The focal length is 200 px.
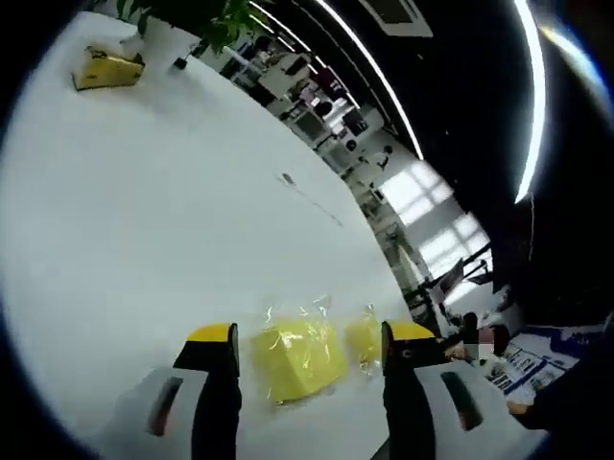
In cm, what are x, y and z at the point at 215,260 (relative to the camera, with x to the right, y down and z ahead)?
(-9.7, 3.0, 18.9)

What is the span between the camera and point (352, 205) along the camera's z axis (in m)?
1.01

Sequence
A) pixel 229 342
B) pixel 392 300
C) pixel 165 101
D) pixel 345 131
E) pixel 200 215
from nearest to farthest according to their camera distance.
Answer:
pixel 229 342 < pixel 200 215 < pixel 165 101 < pixel 392 300 < pixel 345 131

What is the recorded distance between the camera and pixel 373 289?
21.13 inches

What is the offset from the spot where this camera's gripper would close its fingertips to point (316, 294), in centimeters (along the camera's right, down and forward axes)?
(1.1, 4.8, 17.6)

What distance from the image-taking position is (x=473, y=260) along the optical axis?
2.824 ft

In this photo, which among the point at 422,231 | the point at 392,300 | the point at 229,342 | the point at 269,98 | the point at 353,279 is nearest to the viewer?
the point at 229,342

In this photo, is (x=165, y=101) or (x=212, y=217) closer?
(x=212, y=217)

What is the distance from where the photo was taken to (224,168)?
0.29 meters

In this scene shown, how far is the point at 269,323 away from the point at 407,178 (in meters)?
5.81

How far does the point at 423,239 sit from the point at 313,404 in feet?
16.59

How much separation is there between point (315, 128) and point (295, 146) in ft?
5.85

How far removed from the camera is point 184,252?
0.532 ft

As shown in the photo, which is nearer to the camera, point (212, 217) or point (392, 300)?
point (212, 217)

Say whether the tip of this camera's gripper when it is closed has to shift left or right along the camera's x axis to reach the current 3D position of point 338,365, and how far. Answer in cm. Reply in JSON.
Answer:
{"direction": "right", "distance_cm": 3.1}

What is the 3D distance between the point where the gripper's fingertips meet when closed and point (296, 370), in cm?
6.5

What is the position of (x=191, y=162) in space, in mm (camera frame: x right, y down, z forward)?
(-164, -93, 233)

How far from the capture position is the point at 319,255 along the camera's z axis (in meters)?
0.39

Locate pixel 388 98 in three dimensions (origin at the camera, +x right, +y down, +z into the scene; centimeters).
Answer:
(208.0, -355.9, 435.1)

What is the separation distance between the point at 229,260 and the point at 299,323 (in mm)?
99

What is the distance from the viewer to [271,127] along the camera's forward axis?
660 mm

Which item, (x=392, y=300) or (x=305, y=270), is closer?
(x=305, y=270)

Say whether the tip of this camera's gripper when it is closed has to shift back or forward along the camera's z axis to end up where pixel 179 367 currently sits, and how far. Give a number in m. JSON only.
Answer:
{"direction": "back", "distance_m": 0.068}

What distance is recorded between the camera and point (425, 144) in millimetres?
4347

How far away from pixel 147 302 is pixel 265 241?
183mm

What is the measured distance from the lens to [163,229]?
15.3cm

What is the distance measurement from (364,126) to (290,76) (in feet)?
6.38
